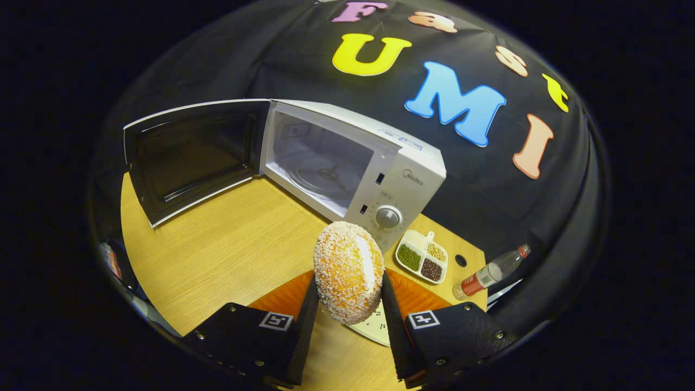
Input: If I'm looking through this camera, how far away is the spot at (208, 147)? [cm] Roughly is fine. Write numbers in words.
Output: twenty-six centimetres
Input: How far back from the lens is the spot at (470, 194)? [cm] Roughly is fine. Write numbers in words.
Output: fifty-five centimetres
Input: Range to the spot at (311, 113)? [cm] Roughly is fine. Write numbers in words.
Output: twenty-nine centimetres
Input: How long would a straight line from the spot at (353, 199) to the spot at (470, 194) be? [cm] Roughly is fine. Write numbers in words.
Output: fifty centimetres
